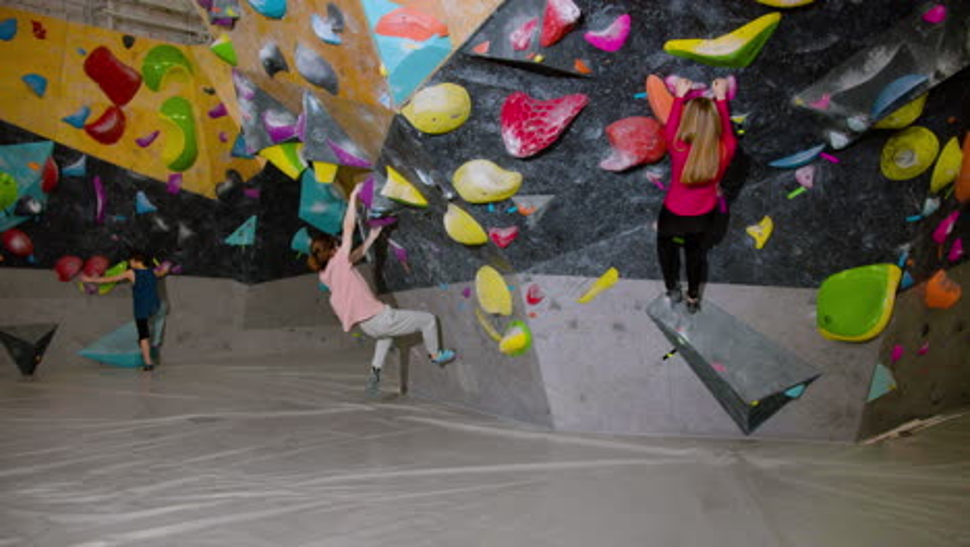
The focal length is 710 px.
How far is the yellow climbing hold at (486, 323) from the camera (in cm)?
380.1
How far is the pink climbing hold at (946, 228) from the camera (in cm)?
315.0
